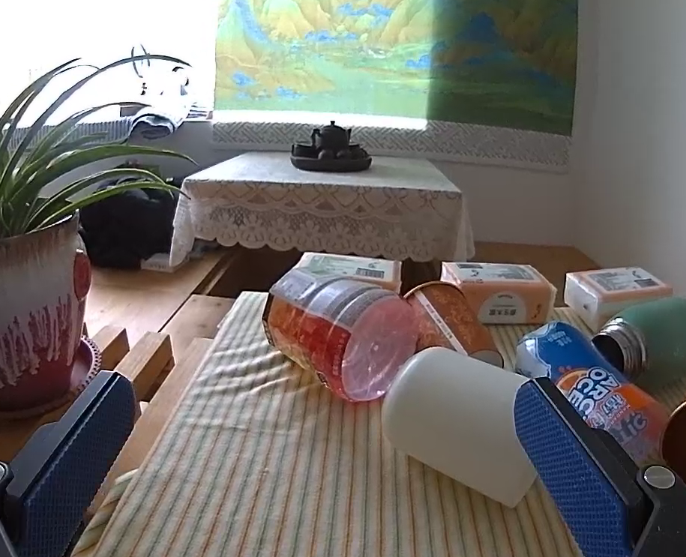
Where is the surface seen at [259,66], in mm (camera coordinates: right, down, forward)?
(-322, -822, 1643)

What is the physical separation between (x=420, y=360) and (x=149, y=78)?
2.622 metres

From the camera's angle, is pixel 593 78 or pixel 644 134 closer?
pixel 644 134

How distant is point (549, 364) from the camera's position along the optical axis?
306 mm

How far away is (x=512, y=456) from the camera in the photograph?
0.727 feet

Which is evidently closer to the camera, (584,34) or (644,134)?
(644,134)

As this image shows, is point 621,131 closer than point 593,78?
Yes

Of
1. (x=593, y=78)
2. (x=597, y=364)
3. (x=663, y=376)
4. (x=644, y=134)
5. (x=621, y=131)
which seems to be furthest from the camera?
(x=593, y=78)

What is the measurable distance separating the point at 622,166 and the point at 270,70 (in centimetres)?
139.3

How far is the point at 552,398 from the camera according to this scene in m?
0.096

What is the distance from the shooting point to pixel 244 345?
41.0 centimetres

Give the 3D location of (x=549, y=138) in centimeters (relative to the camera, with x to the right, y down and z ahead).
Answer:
(85.0, -55.4, 168.7)

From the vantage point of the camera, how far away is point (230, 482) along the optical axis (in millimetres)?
257

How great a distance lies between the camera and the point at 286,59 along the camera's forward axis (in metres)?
1.629

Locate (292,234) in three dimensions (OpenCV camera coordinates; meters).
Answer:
(-0.126, -0.111, 1.153)

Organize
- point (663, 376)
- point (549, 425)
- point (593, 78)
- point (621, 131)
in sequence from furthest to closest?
point (593, 78)
point (621, 131)
point (663, 376)
point (549, 425)

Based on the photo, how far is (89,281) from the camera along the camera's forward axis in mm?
330

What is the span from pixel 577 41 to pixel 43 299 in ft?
6.455

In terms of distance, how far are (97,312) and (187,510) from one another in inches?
39.30

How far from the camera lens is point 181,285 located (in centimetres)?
128.1

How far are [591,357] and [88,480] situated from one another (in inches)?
12.21

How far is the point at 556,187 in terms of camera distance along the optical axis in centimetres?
176.2

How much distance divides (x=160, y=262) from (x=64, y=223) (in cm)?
111.2
